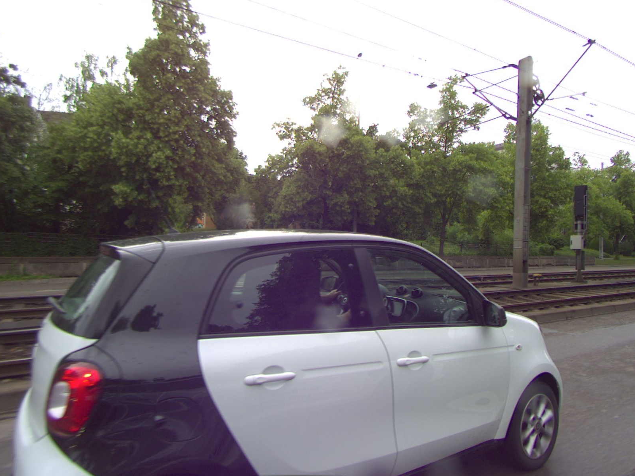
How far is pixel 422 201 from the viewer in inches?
1110

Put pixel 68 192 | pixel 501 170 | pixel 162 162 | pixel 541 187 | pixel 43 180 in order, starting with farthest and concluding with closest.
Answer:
pixel 541 187, pixel 501 170, pixel 68 192, pixel 43 180, pixel 162 162

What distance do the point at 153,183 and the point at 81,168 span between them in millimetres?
5497

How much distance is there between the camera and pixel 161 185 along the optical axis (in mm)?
16798

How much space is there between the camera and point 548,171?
109 ft

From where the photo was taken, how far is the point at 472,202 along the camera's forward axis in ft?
86.3

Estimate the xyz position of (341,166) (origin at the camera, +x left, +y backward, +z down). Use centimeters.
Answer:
(-129, -2170, -380)

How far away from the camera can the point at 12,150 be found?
58.2 feet

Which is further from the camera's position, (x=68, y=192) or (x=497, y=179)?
(x=497, y=179)

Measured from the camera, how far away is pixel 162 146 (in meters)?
16.6

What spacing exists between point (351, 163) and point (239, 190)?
7.39m

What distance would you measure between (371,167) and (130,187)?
13.4 metres

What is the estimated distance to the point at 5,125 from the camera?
18707 mm

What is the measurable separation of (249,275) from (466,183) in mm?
25345

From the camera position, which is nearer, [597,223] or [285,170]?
[285,170]

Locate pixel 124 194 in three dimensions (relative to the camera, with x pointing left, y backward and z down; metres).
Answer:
(8.32, -16.48, -1.78)

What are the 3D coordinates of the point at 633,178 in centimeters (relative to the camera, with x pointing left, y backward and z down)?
(-3266, -4206, -592)

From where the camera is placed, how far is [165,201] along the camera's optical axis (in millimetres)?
21339

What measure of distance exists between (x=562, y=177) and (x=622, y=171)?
12458 mm

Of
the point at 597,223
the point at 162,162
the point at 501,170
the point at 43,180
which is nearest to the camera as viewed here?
the point at 162,162

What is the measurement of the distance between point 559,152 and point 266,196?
2408cm

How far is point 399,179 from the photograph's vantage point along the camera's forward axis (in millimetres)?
27111

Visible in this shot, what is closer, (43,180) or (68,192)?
(43,180)
